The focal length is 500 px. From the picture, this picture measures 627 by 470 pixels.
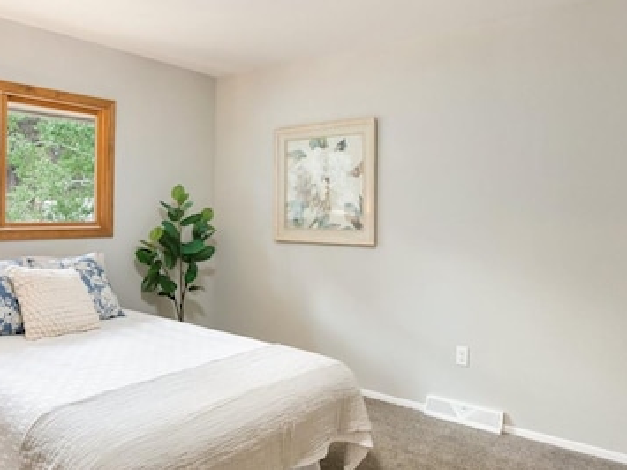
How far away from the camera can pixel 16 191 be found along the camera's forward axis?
3.18 metres

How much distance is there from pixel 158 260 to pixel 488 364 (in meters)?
2.41

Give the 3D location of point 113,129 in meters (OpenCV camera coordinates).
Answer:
(-1.51, -0.79, 3.60)

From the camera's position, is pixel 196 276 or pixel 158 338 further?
pixel 196 276

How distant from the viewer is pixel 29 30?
10.0ft

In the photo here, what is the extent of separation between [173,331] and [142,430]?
1.23 m

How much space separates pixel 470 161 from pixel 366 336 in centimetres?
141

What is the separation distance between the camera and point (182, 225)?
398 centimetres

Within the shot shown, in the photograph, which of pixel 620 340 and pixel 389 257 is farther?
pixel 389 257

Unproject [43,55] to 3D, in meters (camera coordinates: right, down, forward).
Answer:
(-1.82, -1.21, 3.15)

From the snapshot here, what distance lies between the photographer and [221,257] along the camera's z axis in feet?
14.6

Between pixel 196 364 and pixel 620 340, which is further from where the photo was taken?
pixel 620 340

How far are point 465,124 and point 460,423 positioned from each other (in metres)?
1.86

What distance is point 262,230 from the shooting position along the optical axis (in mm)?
4228

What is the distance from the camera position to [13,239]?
3079mm

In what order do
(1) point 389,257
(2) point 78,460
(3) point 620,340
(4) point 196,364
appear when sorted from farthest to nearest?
1. (1) point 389,257
2. (3) point 620,340
3. (4) point 196,364
4. (2) point 78,460

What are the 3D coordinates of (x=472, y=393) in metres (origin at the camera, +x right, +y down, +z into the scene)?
(0.97, 0.98, 3.36)

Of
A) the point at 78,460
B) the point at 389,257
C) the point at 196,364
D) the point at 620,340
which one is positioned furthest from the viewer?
the point at 389,257

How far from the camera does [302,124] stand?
13.0 feet

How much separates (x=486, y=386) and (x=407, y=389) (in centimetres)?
52

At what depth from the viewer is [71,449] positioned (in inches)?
60.0

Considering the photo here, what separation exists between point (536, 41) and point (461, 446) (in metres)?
2.36

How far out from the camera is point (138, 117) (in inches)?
149
